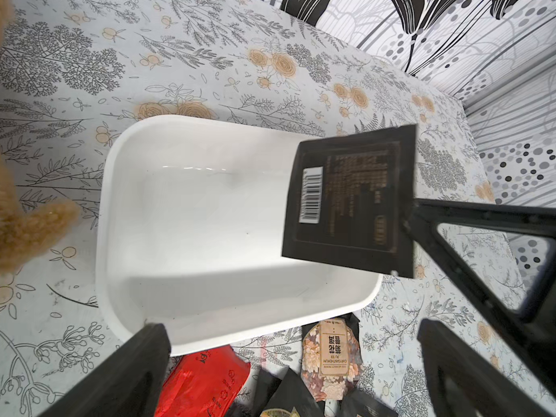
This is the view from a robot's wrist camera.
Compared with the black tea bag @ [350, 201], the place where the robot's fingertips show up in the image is lower.
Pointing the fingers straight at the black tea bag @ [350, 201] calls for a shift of 3.8 cm right and 0.5 cm up.
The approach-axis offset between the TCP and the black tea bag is 7.5 cm.
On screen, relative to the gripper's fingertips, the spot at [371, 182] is higher.
